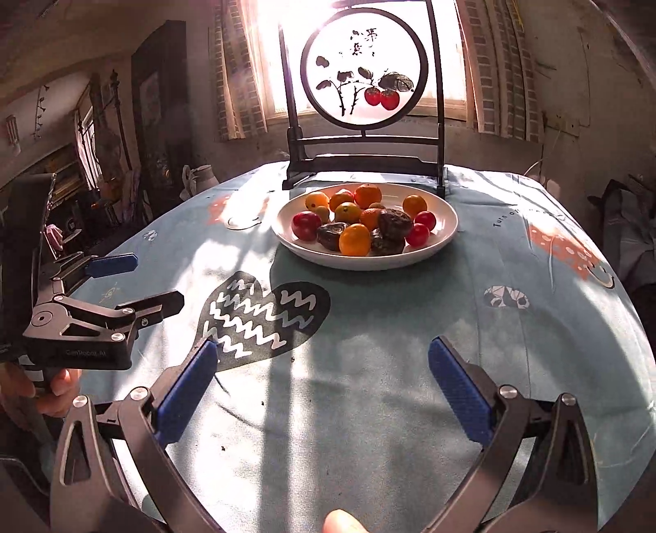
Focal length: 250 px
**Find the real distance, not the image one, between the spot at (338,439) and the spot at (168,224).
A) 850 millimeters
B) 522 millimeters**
B

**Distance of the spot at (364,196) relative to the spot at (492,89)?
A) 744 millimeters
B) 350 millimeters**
A

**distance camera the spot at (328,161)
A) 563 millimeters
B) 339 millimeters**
A

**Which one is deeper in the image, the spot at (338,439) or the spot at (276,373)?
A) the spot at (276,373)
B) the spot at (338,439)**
A

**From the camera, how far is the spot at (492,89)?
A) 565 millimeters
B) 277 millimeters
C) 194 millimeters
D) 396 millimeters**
A

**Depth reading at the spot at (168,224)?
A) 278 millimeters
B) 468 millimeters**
B

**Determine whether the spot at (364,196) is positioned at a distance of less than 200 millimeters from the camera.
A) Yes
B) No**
B

